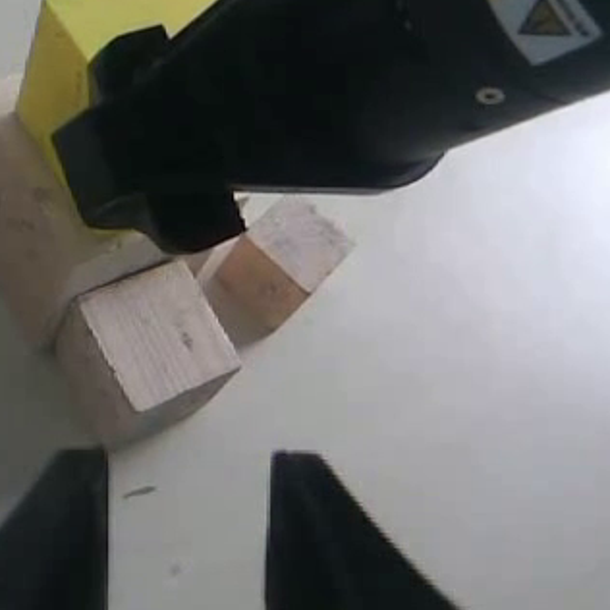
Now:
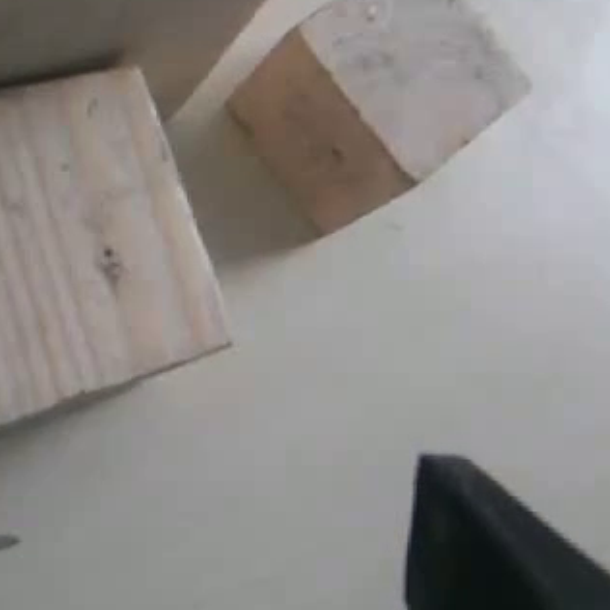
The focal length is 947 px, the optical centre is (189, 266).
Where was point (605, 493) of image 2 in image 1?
[444, 443]
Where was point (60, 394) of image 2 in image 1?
[177, 392]
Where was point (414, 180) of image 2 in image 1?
[308, 293]
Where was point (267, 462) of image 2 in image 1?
[266, 443]
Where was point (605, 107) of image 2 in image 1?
[410, 249]
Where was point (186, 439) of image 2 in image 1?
[225, 435]
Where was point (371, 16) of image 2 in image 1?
[277, 223]
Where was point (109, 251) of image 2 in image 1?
[185, 334]
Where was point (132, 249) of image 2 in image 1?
[194, 332]
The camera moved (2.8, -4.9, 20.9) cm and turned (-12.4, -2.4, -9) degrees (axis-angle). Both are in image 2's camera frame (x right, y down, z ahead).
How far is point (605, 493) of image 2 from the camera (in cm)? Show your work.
In image 1: (444, 443)
Lens distortion: small
With the camera's turn undone = (444, 443) rotated by (12.4, 2.4, 9) degrees = (466, 278)
Shift in y = 278 − 493 = -215 px
Pixels from centre = 278 − 266 = 12 px
Depth = (focal length × move down − pixels from centre × move ahead) / shift = (947 × (-4.9) − 12 × 20.9) / (-215) = (-4640.3 − 250.8) / (-215) = -4891.1 / (-215) = 22.7 cm
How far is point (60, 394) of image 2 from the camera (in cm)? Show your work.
In image 1: (177, 392)
Lens distortion: small
With the camera's turn undone = (177, 392) rotated by (12.4, 2.4, 9) degrees = (213, 187)
Shift in y = 187 − 394 = -207 px
Pixels from centre = 187 − 266 = -79 px
Depth = (focal length × move down − pixels from centre × move ahead) / shift = (947 × (-4.9) − (-79) × 20.9) / (-207) = (-4640.3 − (-1651.1)) / (-207) = -2989.2 / (-207) = 14.4 cm
